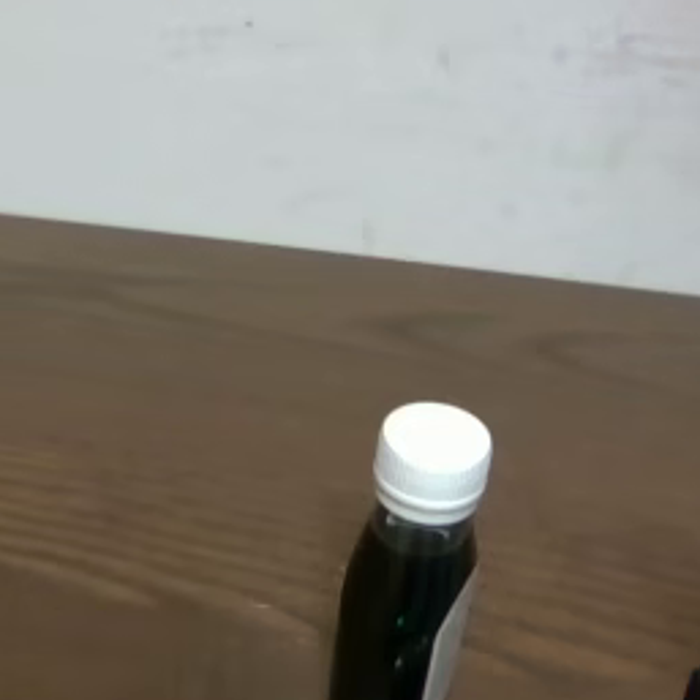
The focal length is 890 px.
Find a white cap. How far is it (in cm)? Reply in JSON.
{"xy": [434, 442], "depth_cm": 23.0}
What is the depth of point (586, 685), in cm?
30.4
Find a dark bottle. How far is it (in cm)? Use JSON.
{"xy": [415, 554], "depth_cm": 23.8}
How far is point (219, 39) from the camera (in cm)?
55.9
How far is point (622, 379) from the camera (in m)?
0.48
